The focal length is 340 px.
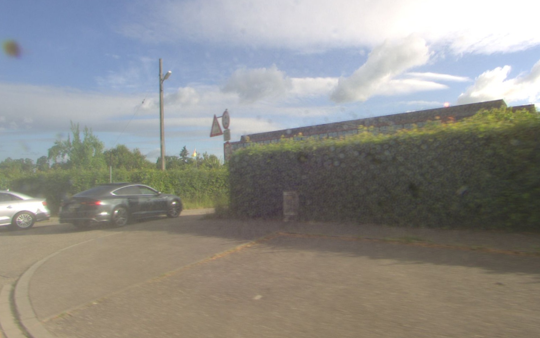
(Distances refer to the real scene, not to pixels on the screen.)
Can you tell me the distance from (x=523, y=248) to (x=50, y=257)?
8.48 meters

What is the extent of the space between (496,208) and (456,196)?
78 cm

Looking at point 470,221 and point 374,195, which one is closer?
point 470,221

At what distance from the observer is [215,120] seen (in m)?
12.3

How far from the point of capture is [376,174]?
8.44 meters

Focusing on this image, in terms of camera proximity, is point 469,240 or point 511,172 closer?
point 469,240

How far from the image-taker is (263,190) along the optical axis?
1040cm

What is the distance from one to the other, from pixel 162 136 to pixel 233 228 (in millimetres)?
12640

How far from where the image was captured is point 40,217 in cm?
1222

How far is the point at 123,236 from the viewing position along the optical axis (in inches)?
342

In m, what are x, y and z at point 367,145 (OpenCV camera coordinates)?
(2.47, -0.57, 8.75)

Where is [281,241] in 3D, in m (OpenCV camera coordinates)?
(0.24, 1.48, 7.33)

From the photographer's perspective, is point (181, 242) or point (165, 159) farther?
point (165, 159)

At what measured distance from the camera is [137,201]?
38.2 feet

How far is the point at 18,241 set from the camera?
879 cm

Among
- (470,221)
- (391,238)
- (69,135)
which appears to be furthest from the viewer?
(69,135)

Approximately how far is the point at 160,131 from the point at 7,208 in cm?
925

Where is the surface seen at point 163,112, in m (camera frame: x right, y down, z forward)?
(-6.11, -3.11, 20.00)

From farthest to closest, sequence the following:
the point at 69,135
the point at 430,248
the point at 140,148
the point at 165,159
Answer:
the point at 140,148 → the point at 69,135 → the point at 165,159 → the point at 430,248

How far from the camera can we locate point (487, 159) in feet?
23.3

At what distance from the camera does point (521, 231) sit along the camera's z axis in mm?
6809

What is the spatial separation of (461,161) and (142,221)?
10028mm

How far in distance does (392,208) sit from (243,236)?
11.9 ft
